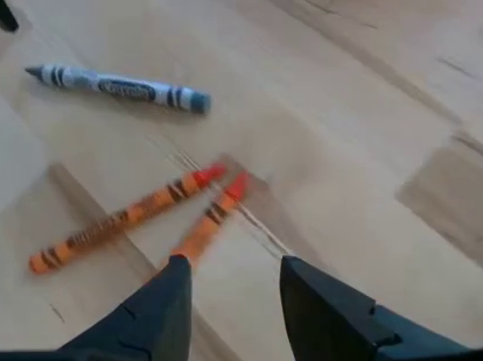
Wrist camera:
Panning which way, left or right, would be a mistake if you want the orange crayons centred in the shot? right
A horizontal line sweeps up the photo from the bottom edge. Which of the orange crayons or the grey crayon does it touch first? the orange crayons
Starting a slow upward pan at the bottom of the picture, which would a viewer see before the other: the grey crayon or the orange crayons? the orange crayons
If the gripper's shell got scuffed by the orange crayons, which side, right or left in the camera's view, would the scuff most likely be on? left
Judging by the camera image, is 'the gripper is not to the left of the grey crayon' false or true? true
